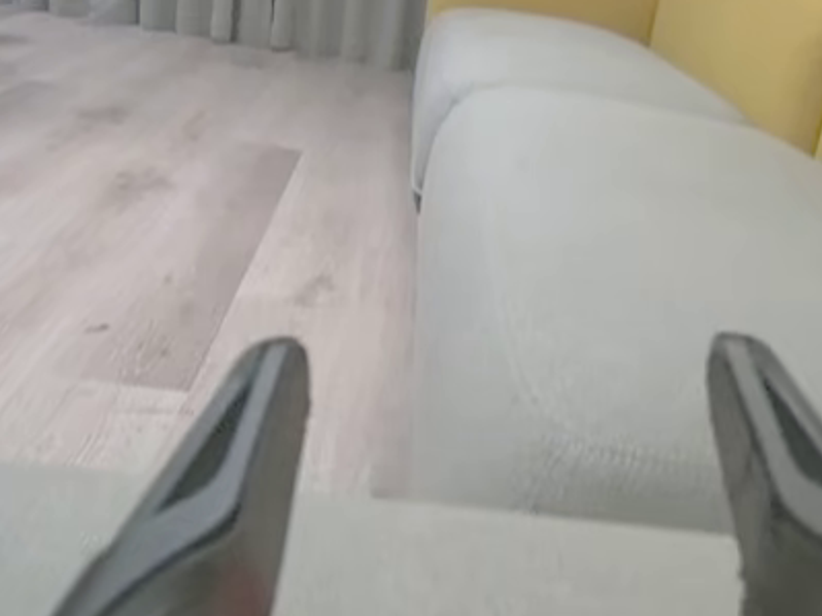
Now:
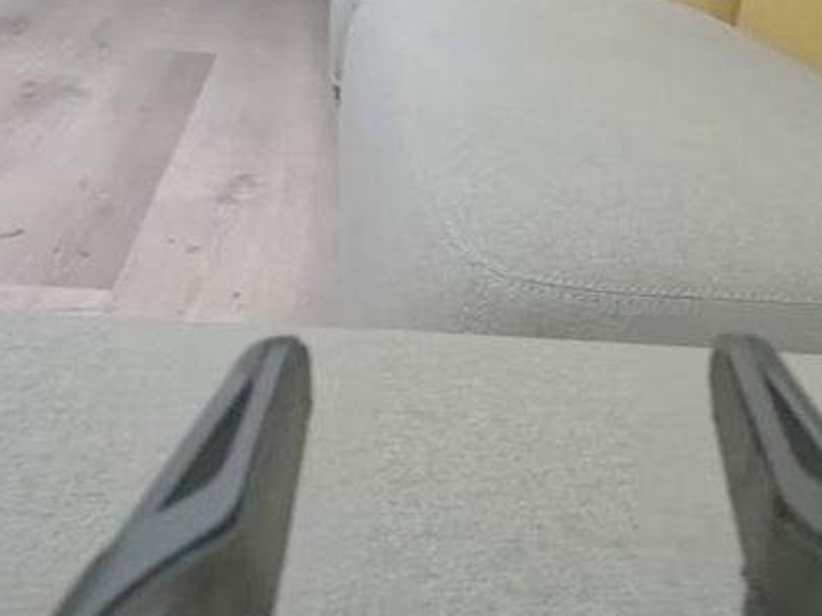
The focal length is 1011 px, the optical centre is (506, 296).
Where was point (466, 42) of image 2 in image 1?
[551, 175]
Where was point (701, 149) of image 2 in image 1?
[785, 309]
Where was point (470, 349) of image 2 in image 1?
[556, 548]
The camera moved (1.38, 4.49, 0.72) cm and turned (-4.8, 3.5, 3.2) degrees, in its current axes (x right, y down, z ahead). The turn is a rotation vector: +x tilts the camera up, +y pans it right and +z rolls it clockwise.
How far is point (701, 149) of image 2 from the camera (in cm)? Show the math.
In image 1: (785, 309)
Lens distortion: small
With the camera's turn undone = (785, 309) rotated by (4.8, -3.5, -3.2) degrees = (718, 211)
Shift in y = 211 − 149 = 62 px
Pixels from centre = 211 − 296 = -85 px
Depth = (focal length × move down − pixels from centre × move ahead) ÷ shift = (1011 × 4.49 − (-85) × 0.72) ÷ 62 = (4539.39 − (-61.2)) ÷ 62 = 4600.59 ÷ 62 = 74.2 cm
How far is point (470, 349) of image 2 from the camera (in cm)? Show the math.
In image 1: (556, 548)
Lens distortion: small
With the camera's turn undone = (556, 548) rotated by (4.8, -3.5, -3.2) degrees = (505, 458)
Shift in y = 458 − 349 = 109 px
Pixels from centre = 458 − 296 = 162 px
Depth = (focal length × move down − pixels from centre × move ahead) ÷ shift = (1011 × 4.49 − 162 × 0.72) ÷ 109 = (4539.39 − 116.64) ÷ 109 = 4422.75 ÷ 109 = 40.6 cm
